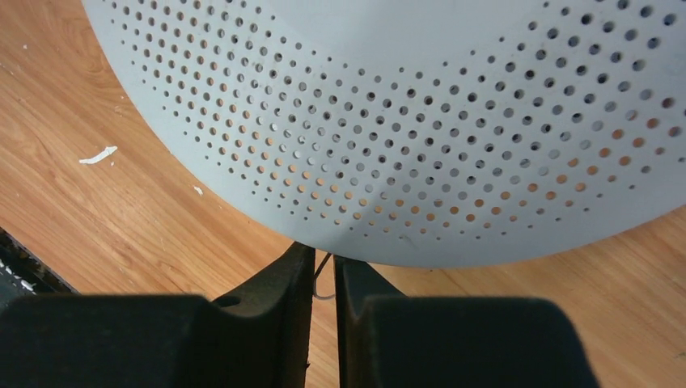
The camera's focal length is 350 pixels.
Figure out the distance from the fingertips to the dot-perforated silver-grey plastic spool at <434, 133>. Measure in centimetres. Answer in a sentence.
I'd put it at 7.7 centimeters.

